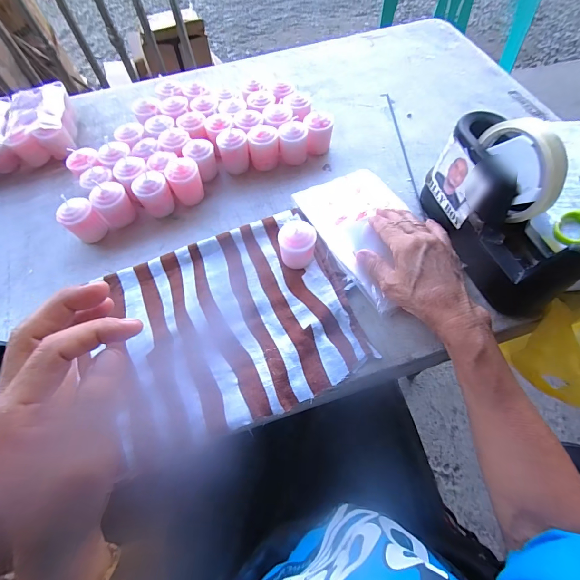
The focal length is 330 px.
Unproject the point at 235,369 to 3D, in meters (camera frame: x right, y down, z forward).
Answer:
(-0.052, 0.076, 0.314)

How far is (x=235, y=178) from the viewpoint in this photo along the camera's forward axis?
1.446 ft

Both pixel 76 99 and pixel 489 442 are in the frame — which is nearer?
pixel 489 442

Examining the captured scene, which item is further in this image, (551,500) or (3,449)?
(551,500)

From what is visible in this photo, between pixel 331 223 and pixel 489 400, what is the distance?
23.3 centimetres

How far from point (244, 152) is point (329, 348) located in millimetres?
272

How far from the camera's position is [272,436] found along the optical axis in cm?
45.4

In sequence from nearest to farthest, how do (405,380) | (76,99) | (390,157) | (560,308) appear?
(560,308)
(390,157)
(76,99)
(405,380)

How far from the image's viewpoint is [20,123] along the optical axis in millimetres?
423

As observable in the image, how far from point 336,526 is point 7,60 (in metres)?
1.70

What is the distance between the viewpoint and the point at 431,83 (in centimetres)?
54.1

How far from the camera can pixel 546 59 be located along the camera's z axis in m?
2.00

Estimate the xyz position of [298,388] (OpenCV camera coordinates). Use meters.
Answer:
(0.008, 0.092, 0.307)

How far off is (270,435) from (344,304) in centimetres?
23.6

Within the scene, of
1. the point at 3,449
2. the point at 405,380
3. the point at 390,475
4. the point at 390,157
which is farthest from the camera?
the point at 405,380

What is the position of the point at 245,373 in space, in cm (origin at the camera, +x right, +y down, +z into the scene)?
(-4.2, 7.9, 31.1)

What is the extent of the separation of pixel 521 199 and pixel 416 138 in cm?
22.8

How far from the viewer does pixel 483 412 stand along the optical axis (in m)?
0.28

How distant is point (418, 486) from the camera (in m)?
0.39

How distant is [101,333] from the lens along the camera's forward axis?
0.573 ft

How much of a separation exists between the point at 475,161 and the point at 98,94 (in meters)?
0.58

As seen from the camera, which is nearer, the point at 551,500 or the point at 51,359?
the point at 51,359

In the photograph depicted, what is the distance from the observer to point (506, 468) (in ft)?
0.87
